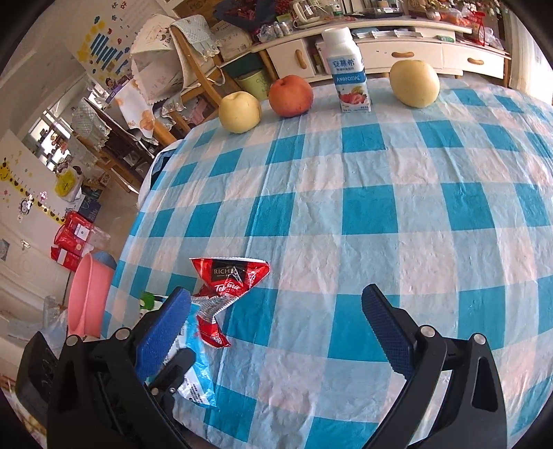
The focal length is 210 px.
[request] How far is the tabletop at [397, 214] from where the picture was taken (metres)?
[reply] about 0.181 metres
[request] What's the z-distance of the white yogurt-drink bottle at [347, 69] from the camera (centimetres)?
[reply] about 21.6 centimetres
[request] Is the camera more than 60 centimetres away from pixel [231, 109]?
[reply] no
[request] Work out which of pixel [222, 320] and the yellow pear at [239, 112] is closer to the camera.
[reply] pixel [222, 320]
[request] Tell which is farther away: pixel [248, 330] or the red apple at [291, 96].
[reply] the red apple at [291, 96]
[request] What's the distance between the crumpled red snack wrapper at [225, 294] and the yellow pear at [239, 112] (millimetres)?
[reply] about 294 millimetres
